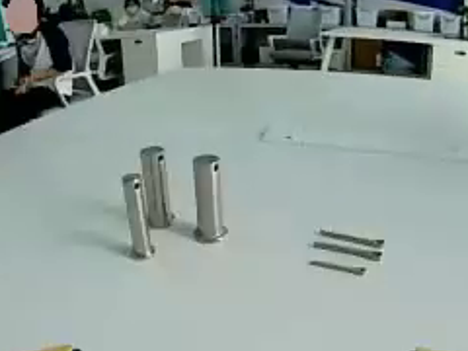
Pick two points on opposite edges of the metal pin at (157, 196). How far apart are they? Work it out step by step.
Real span ≈ 6.7 cm
Edges: (152, 146), (161, 226)
Span in pixels = √((161 - 152)² + (226 - 146)²) = 81 px
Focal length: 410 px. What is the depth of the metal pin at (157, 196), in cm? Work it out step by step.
Depth = focal length · real span / span in pixels = 410 · 6.7 / 81 = 33.9 cm
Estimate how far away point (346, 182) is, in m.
0.406
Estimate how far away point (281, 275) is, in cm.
27.1
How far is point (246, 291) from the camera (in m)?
0.257
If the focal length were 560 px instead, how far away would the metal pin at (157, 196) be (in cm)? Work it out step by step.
Depth = focal length · real span / span in pixels = 560 · 6.7 / 81 = 46.3 cm
